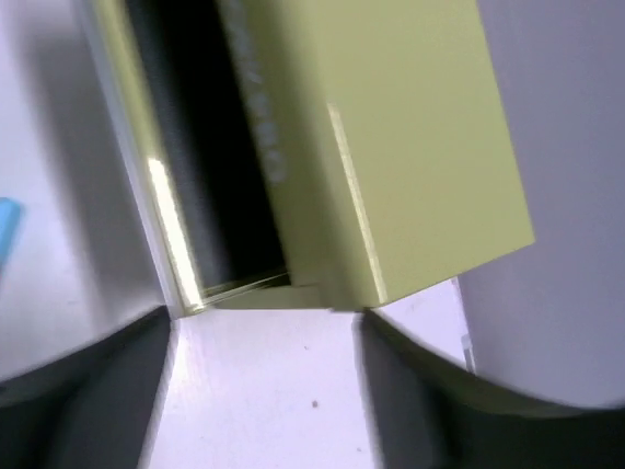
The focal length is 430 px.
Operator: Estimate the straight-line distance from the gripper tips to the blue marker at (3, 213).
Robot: Roughly 10.2in
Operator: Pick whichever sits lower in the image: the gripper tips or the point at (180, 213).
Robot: The gripper tips
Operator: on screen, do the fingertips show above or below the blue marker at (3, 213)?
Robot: Below
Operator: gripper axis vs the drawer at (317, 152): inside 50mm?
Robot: Yes
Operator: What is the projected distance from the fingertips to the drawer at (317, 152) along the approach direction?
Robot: Roughly 3.6in
